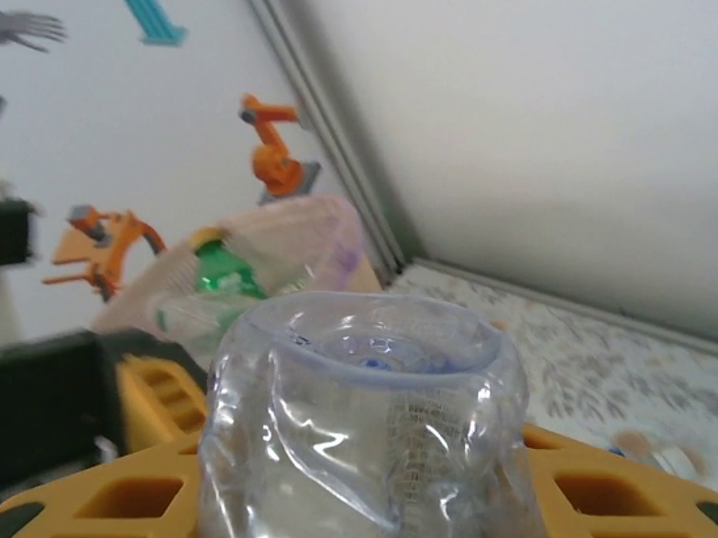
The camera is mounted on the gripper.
Query: Camera-wise, point x=50, y=367 or point x=585, y=29, which is closer? Reply in plain English.
Result: point x=50, y=367
Query: Could you figure out which of point x=343, y=206 and point x=668, y=219 is farther away? Reply in plain English.
Result: Point x=668, y=219 is the farther one.
Query: Assess if point x=392, y=169 is at a larger distance from the camera than point x=548, y=390. Reply YES or NO.
Result: YES
Query: Point x=186, y=80 is how far from the camera (centimetres)? Reply in plain English.
Result: The depth is 68.1 centimetres.
Query: distance point x=186, y=80 and point x=585, y=29
Use centimetres. Reply in plain English.
Result: About 49.0 centimetres.
